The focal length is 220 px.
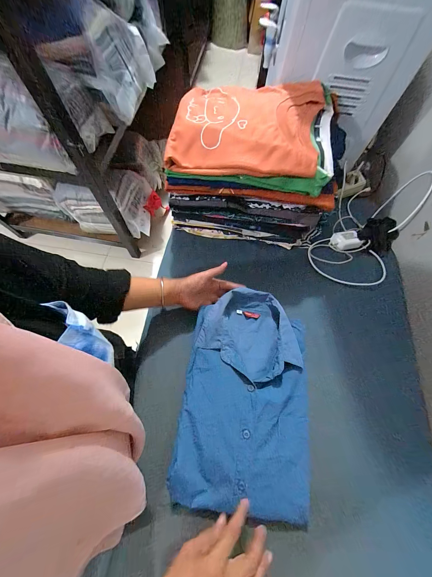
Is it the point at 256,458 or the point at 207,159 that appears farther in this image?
the point at 207,159

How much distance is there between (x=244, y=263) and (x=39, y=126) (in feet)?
2.505

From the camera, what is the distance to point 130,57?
2.846 feet

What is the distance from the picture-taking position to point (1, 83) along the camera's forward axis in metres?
0.654

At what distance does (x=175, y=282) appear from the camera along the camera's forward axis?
0.440 metres

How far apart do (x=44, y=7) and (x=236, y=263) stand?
1149 millimetres

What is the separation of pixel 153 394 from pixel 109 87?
0.994 metres

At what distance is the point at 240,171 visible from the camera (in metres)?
0.415

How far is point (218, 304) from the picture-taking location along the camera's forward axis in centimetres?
46.2

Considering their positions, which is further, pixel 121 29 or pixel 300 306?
pixel 121 29

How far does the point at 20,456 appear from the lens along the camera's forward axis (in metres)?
0.147

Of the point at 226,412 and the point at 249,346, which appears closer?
the point at 226,412

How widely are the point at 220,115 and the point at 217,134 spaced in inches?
1.88

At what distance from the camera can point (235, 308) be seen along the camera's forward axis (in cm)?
47.6

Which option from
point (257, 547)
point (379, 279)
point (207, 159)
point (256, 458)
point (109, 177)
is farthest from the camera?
point (109, 177)

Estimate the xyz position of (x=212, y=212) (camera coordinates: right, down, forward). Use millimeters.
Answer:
(-8, -179, 519)

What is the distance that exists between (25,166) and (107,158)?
0.298 meters

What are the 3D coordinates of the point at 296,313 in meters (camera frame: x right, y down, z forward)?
(0.202, 0.062, 0.553)

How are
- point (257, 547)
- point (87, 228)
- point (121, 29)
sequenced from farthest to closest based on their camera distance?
point (87, 228) → point (121, 29) → point (257, 547)

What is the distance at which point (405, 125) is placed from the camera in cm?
67.4

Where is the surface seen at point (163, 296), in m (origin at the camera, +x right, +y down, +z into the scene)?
(-0.104, 0.016, 0.438)

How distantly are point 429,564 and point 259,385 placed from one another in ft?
1.217

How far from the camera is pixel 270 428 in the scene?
0.388m
